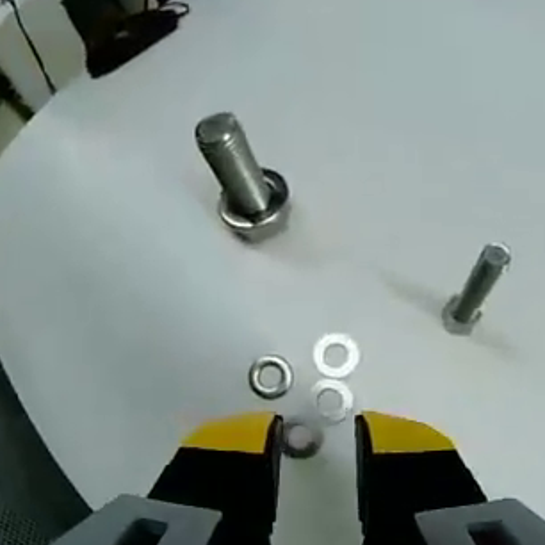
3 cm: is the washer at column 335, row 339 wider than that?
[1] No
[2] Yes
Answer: [1] No
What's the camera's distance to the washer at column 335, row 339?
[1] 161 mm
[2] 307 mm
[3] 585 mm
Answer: [1] 161 mm
